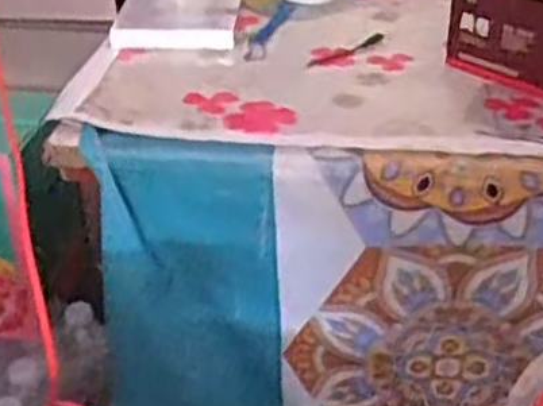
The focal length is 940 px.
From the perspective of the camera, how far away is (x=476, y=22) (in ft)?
2.89

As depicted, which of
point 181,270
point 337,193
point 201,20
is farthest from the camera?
point 201,20

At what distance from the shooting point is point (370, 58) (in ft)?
3.15

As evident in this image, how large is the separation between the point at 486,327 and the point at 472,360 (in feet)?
0.14

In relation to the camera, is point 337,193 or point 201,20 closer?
point 337,193

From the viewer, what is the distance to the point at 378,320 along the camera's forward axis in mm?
859

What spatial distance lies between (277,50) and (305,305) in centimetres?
26.5

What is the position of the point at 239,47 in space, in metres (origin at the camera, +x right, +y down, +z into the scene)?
(-0.032, -0.157, 0.964)

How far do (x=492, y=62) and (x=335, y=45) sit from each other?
17.1 centimetres

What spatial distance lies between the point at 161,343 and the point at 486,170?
356 mm

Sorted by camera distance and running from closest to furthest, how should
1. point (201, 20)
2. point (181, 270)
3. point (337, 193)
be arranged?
point (337, 193)
point (181, 270)
point (201, 20)

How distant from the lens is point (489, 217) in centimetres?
79.2

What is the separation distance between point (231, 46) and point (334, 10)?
160mm

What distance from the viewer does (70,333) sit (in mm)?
1129

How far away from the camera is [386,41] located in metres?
0.99

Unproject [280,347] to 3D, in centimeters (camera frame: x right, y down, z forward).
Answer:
(0.9, 14.0, 91.1)

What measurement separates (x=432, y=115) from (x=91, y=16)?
1.350 ft

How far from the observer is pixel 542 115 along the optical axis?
0.83 m

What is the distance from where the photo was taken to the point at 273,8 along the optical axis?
1.05 meters

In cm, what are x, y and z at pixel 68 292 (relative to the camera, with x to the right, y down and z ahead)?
(-24.3, 10.7, 113.0)

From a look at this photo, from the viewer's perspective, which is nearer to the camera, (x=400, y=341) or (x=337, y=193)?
(x=337, y=193)

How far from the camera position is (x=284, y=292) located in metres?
0.87
